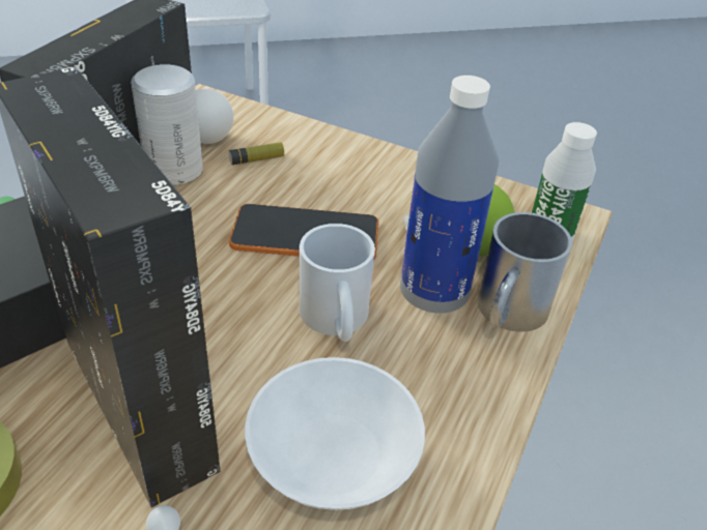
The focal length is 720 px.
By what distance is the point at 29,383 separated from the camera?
0.61 meters

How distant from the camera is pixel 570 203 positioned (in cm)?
73.5

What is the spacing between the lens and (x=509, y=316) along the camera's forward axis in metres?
0.67

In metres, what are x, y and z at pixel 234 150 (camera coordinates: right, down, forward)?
(-0.141, -0.136, 0.855)

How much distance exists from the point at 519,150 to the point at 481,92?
2.10m

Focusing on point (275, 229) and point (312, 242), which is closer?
point (312, 242)

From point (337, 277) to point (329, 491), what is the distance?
175mm

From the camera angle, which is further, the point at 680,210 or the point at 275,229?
the point at 680,210

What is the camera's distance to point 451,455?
0.58 meters

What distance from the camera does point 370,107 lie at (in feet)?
9.07

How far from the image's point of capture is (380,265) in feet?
2.44

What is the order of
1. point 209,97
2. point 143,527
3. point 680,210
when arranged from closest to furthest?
point 143,527
point 209,97
point 680,210

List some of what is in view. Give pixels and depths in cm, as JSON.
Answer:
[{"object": "bottle", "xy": [450, 203], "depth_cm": 60.9}, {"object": "mug", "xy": [333, 284], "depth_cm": 62.4}, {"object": "bowl", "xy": [335, 433], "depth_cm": 58.2}, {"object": "can", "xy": [169, 120], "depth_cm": 76.5}]

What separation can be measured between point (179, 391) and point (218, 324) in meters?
0.20

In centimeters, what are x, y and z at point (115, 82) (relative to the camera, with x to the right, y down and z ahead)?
(-25.4, -19.5, 76.6)

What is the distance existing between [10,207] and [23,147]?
0.25 m

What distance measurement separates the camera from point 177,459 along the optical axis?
512 millimetres

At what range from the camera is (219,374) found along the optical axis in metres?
0.62
